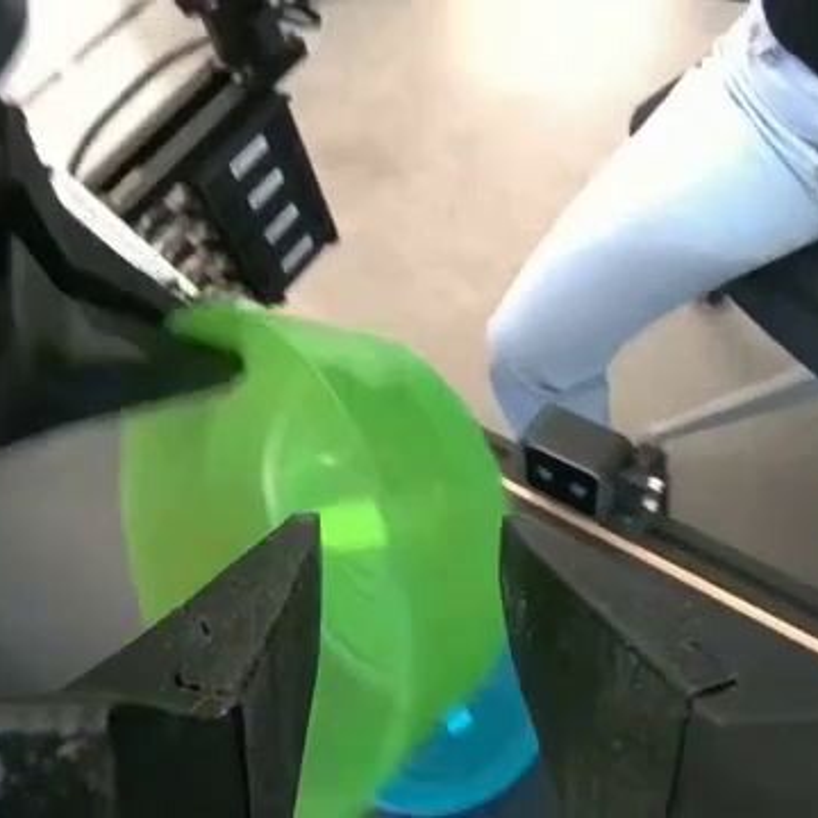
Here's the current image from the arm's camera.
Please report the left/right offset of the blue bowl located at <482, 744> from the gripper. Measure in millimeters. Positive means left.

-50

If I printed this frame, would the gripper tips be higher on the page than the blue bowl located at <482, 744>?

yes

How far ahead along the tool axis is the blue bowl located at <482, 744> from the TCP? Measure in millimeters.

159

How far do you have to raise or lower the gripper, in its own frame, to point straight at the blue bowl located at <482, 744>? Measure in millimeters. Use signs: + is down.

192

